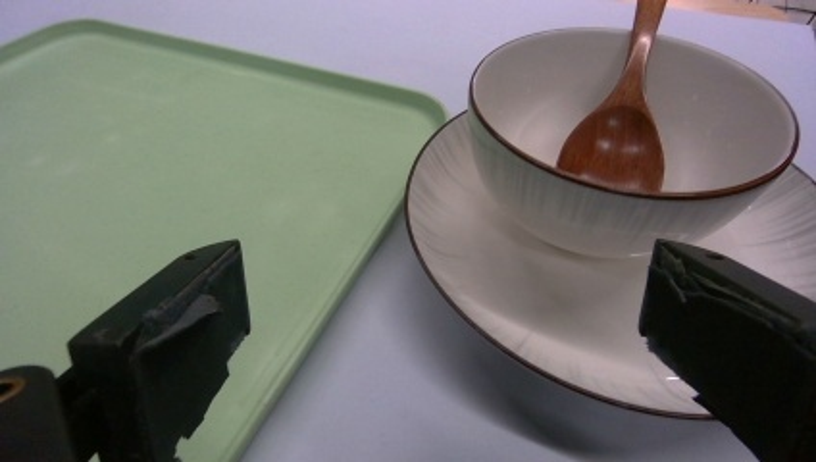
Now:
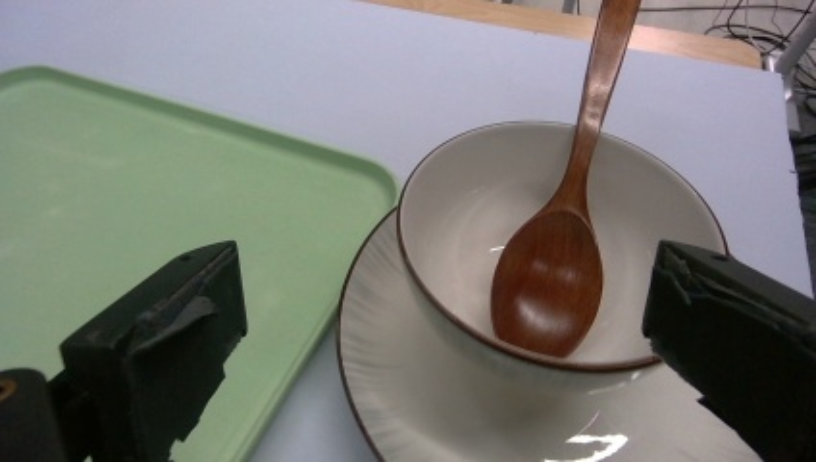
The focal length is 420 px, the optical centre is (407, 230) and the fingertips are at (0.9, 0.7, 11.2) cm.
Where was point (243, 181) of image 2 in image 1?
[292, 113]
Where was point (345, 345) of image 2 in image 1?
[416, 229]
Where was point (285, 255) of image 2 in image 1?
[339, 172]
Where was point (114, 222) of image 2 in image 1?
[170, 147]
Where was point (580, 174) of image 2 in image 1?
[638, 70]
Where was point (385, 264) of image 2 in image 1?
[442, 169]
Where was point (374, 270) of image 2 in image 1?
[432, 173]
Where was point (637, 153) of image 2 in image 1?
[699, 50]
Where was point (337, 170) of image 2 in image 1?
[381, 101]
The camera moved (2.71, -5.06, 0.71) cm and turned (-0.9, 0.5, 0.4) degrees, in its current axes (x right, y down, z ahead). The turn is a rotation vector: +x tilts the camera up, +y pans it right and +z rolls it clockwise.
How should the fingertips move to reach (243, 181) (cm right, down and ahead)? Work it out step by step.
Same point in image 1: (292, 113)
Lens distortion: small
Corrected for the turn = (292, 113) rotated by (0.9, -0.5, -0.4) degrees = (287, 106)
Shift in y = 106 - 181 = -75 px
Pixels from centre = 106 - 230 = -124 px
Depth = (focal length · move down - pixels from centre · move ahead) / shift = (420 · (-5.06) - (-124) · 0.71) / (-75) = (-2125.2 - (-88.04)) / (-75) = -2037.16 / (-75) = 27.2 cm
Right of the camera = (x - centre x) · depth / focal length = (243 - 407) · 27.2 / 420 = -10.6 cm
Down from the camera = (y - centre y) · depth / focal length = (181 - 230) · 27.2 / 420 = -3.2 cm
From the fingertips = (right, down, depth) - fingertips = (-10.6, -3.2, 27.2) - (0.9, 0.7, 11.2) = (-11.5, -3.9, 16.0) cm
Is that point where the fingertips would close? no
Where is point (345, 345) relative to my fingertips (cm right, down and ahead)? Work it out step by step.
Same point in image 1: (416, 229)
Lens distortion: small
Corrected for the turn = (416, 229) rotated by (0.9, -0.5, -0.4) degrees = (412, 222)
Shift in y = 222 - 345 = -123 px
Pixels from centre = 222 - 230 = -8 px
Depth = (focal length · move down - pixels from centre · move ahead) / shift = (420 · (-5.06) - (-8) · 0.71) / (-123) = (-2125.2 - (-5.68)) / (-123) = -2119.52 / (-123) = 17.2 cm
Right of the camera = (x - centre x) · depth / focal length = (345 - 407) · 17.2 / 420 = -2.5 cm
Down from the camera = (y - centre y) · depth / focal length = (345 - 230) · 17.2 / 420 = 4.7 cm
From the fingertips = (right, down, depth) - fingertips = (-2.5, 4.7, 17.2) - (0.9, 0.7, 11.2) = (-3.4, 4.0, 6.0) cm
Is that point where the fingertips would close? no
